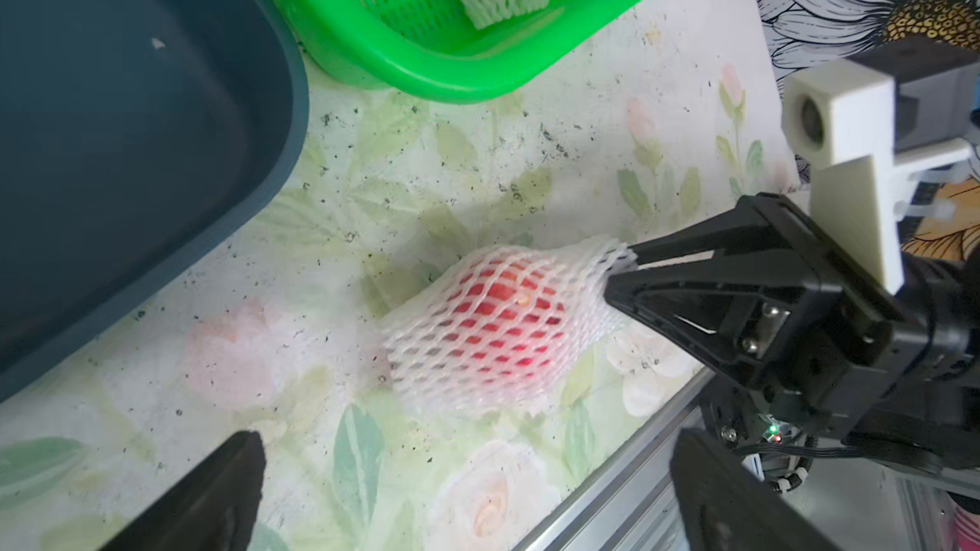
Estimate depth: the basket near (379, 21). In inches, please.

5.3 in

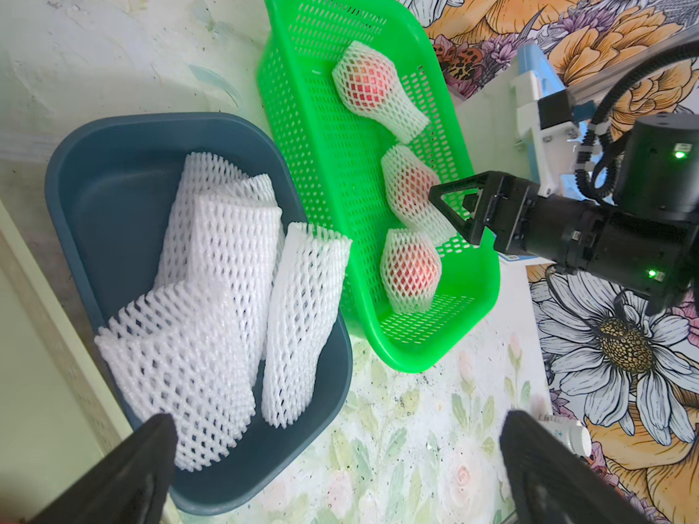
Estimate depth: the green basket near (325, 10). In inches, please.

14.5 in

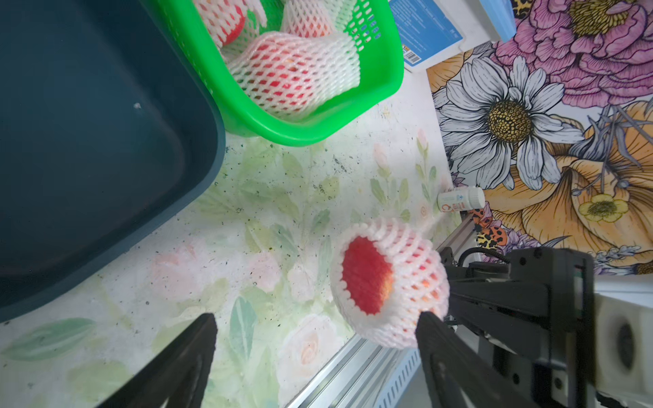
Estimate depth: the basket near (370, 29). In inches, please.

11.5 in

